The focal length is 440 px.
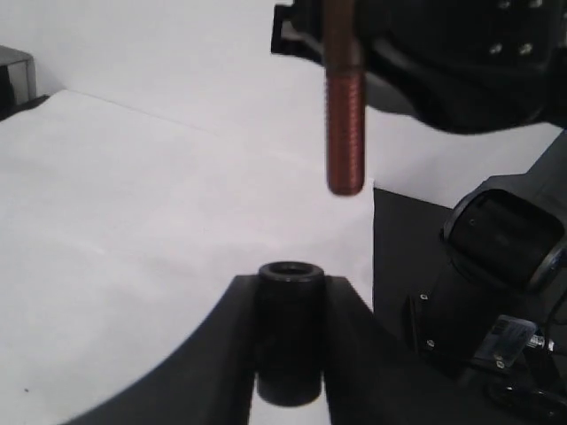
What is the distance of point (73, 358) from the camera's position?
1.189 feet

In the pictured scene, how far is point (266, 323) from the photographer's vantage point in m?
0.107

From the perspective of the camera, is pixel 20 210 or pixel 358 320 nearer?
pixel 358 320

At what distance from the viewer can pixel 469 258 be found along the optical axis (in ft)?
1.241

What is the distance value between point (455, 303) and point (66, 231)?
0.408 meters

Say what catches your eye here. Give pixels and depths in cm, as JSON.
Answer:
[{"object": "black sleeve", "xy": [290, 355], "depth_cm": 10.7}]

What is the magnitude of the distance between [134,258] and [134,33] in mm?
366

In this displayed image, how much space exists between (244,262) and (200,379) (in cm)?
42.7

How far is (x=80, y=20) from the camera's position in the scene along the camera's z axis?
0.667 meters

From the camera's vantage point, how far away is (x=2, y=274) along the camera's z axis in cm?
41.6

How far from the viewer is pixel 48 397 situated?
0.332 metres

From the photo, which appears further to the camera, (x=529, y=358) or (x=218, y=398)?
(x=529, y=358)

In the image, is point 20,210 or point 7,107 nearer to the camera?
point 20,210

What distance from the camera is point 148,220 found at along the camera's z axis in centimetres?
51.7

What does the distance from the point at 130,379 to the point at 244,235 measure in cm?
21.1

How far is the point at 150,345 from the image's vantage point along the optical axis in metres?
0.388

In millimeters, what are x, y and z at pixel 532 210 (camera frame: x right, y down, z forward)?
(193, 13, 344)

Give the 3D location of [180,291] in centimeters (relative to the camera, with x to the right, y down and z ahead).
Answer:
(-10.5, 9.9, 44.3)
